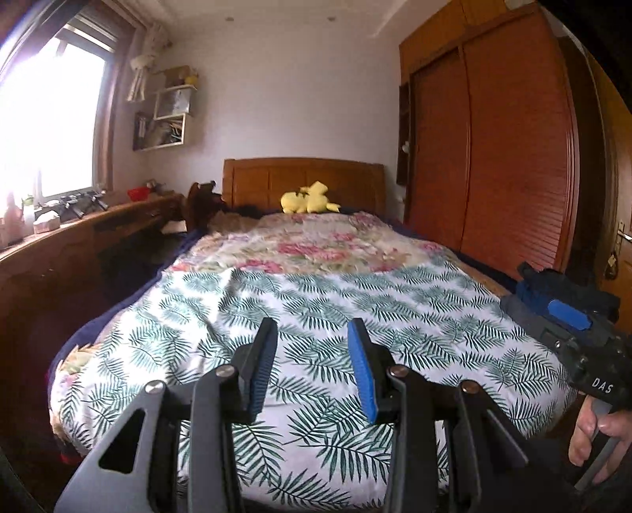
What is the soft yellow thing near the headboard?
A plush toy
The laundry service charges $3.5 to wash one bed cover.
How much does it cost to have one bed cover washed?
$3.5
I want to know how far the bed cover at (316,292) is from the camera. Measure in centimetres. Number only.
80.2
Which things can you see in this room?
There is a bed with patterned covers, a plush toy, a wardrobe, a desk, wall shelves, a window, a hand and black grippers.
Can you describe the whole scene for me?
This is a bedroom with a wooden bed in the middle, a bright window and a wooden desk on the left, and a large reddish-brown wardrobe on the right. The bed has a leaf-patterned cover and a floral one. Black gripper jaws reach in from the bottom, and a hand holds a similar black device at the right edge.
